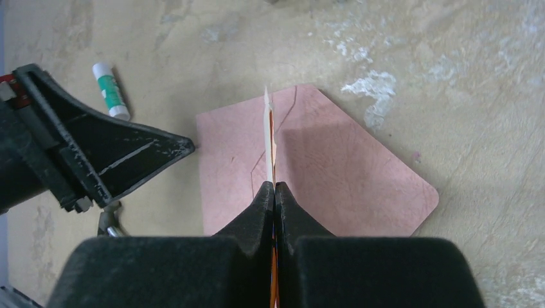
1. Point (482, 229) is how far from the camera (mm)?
About 146 millimeters from the camera.
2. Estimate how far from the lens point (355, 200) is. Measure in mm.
Somewhere near 182 millimeters.
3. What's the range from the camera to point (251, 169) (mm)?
Depth: 229 millimeters.
